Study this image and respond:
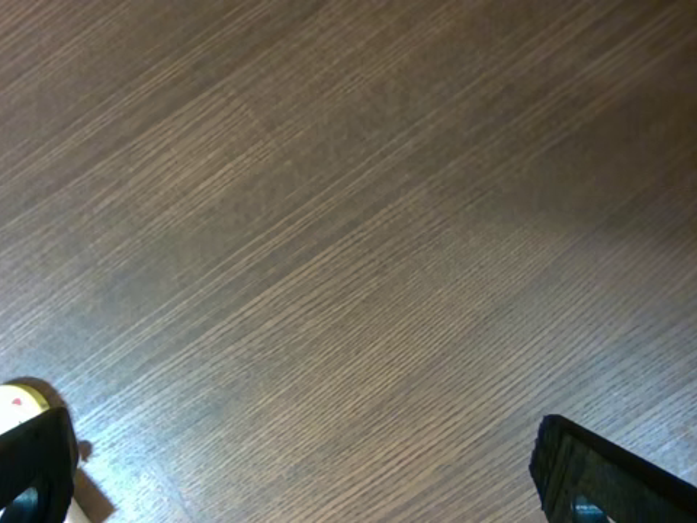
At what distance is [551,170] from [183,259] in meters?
0.217

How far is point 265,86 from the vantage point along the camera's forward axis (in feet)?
0.909

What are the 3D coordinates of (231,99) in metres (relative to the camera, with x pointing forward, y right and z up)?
(0.276, -0.070, 0.097)

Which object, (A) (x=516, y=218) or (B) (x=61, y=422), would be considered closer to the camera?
(B) (x=61, y=422)

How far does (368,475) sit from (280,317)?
0.101 meters

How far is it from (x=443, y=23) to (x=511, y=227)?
126 mm

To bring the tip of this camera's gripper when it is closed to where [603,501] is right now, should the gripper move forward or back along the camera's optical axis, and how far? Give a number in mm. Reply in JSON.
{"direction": "back", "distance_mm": 18}

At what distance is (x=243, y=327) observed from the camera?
0.881 feet

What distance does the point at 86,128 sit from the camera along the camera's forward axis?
0.901ft

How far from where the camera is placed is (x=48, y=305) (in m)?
0.269

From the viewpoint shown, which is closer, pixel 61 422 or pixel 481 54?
pixel 61 422

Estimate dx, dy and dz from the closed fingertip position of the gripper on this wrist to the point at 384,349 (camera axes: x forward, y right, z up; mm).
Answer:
(174, 27, -15)

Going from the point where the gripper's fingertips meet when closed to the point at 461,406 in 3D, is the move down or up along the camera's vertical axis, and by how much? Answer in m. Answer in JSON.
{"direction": "down", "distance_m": 0.046}

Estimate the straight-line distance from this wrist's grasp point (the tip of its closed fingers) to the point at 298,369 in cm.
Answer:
17.6

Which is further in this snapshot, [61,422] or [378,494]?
[378,494]

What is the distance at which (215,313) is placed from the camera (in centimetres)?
26.9

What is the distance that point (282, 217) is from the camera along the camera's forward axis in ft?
0.894

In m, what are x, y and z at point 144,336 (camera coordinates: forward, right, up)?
(0.268, -0.120, -0.044)

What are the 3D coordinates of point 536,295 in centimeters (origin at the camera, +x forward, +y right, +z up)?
(27.0, 10.4, -1.9)

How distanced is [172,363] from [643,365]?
26.3 centimetres

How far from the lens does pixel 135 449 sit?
264 millimetres

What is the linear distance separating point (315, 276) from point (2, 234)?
19.4cm

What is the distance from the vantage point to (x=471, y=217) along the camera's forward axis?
273mm

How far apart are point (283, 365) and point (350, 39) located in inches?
7.67

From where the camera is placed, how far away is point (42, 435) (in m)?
0.079
